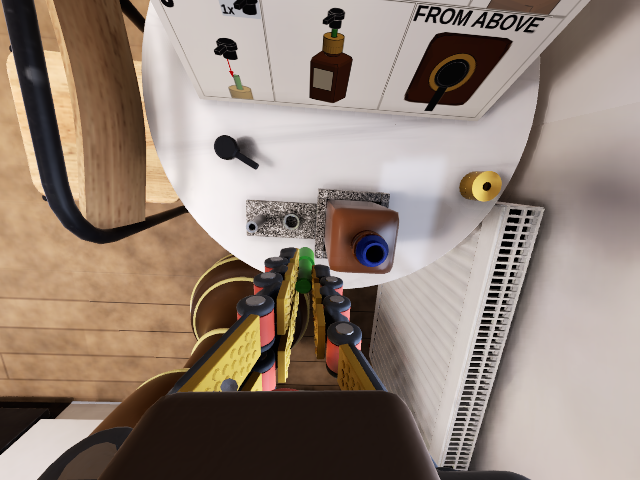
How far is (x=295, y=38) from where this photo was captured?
267 millimetres

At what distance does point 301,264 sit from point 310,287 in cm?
2.9

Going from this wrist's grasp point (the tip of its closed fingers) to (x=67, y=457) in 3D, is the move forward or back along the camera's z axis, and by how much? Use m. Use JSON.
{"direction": "back", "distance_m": 0.123}

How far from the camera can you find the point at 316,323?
4.48 inches

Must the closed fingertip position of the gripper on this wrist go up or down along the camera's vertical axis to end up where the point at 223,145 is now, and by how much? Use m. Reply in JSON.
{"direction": "up", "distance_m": 0.167}

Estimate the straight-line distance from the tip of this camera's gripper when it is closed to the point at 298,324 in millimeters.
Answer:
947

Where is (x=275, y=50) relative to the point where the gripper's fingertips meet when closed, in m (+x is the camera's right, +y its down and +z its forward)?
(-0.041, -0.253, 0.115)

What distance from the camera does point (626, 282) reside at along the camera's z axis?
32.1 cm

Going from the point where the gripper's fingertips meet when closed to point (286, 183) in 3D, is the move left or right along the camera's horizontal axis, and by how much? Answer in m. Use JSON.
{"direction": "left", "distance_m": 0.044}

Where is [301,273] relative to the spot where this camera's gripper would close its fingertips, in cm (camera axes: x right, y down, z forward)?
(-0.3, -0.8, 0.6)

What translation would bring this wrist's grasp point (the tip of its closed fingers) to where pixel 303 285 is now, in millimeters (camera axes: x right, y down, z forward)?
(-1, -1, -1)

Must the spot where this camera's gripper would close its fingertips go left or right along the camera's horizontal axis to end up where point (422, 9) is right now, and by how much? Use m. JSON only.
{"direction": "right", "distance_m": 0.111}

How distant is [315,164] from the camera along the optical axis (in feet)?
1.263

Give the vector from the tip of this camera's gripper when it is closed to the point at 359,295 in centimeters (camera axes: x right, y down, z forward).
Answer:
(21.5, 25.5, 107.7)

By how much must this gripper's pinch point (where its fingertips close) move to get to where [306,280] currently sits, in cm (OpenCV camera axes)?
(0.1, -0.4, -0.2)

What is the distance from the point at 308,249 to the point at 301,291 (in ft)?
0.203

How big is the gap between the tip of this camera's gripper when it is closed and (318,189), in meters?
0.232

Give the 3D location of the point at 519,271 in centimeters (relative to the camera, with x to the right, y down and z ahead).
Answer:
(36.0, 5.7, 43.4)

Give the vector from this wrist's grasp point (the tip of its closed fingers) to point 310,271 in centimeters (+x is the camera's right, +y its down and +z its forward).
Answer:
(0.3, -0.8, 1.6)
